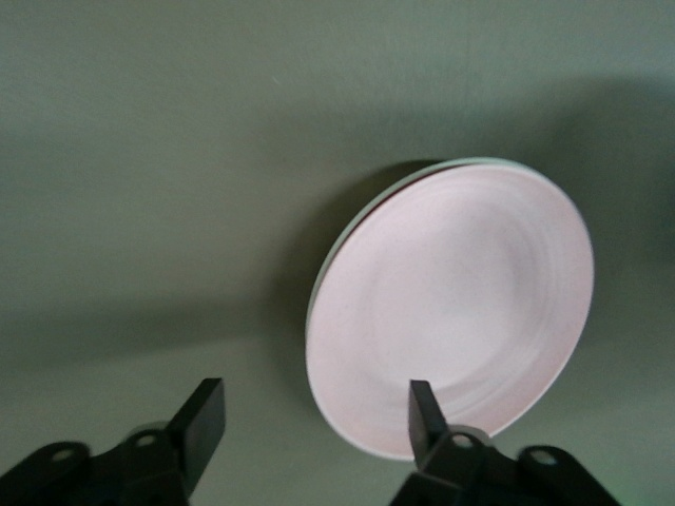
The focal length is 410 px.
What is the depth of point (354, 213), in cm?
23.9
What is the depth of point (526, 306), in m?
0.276
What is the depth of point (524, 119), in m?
0.251
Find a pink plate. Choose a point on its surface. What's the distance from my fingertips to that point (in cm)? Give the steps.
Where the fingertips would meet: pixel (315, 412), depth ≈ 16.4 cm
Pink plate: pixel (454, 305), depth ≈ 26.4 cm
Ahead = object depth − fingertip depth = 26.4 − 16.4 = 10.0 cm
Right of the fingertips ≈ 8.3 cm
Down from the fingertips ≈ -3.2 cm
Distance = √(ahead² + right² + down²) = √(10.0² + 8.3² + (-3.2)²) = 13.4 cm
